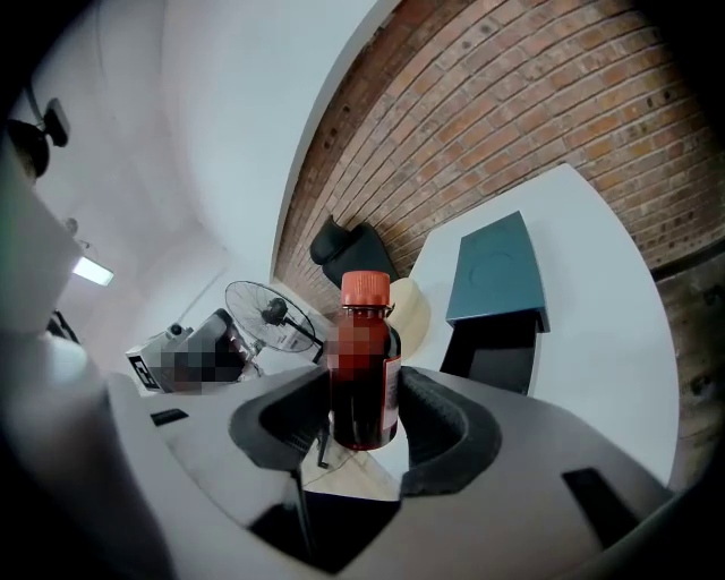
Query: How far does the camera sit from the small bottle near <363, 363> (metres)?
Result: 0.087
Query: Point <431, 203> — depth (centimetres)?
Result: 68.1
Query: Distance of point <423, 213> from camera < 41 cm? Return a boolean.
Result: false
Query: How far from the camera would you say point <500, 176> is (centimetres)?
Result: 45.3
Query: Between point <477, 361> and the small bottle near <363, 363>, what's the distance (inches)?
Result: 10.6
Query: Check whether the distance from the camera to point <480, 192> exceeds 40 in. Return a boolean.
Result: false
